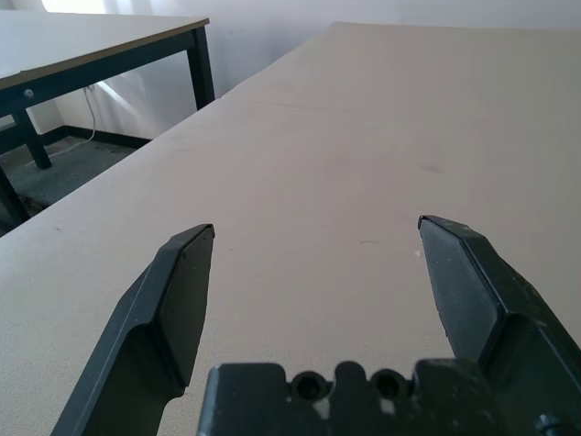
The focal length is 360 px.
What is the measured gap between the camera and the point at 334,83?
56.3 centimetres

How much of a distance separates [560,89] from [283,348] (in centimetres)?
56.6

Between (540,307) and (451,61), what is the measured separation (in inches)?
27.38

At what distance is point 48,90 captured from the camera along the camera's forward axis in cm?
78.2

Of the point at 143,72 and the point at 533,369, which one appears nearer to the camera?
the point at 533,369

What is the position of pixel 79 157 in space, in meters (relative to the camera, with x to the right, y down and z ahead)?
(-1.318, -0.378, 2.238)

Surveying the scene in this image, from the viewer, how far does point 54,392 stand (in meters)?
0.173

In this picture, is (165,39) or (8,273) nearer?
(8,273)

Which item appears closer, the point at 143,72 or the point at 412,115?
the point at 412,115

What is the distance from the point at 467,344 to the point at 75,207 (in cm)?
31.4

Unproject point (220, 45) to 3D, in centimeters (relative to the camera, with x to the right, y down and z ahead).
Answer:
(-32.8, -80.6, 168.3)

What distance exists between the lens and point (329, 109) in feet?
1.544

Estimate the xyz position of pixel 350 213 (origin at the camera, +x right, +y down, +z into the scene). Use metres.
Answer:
(0.047, -0.004, 0.285)

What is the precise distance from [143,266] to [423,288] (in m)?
0.182

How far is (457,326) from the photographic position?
0.297ft

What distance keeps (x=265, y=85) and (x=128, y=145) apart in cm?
207.2

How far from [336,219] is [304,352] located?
0.386 ft

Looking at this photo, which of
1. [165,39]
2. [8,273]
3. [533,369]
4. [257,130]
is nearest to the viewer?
[533,369]

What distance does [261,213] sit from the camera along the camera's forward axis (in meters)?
0.289

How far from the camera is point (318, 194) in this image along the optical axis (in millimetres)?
308

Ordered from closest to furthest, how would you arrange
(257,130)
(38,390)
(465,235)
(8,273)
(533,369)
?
(533,369), (465,235), (38,390), (8,273), (257,130)

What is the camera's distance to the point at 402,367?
0.177 metres

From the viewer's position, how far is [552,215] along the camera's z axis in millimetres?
275
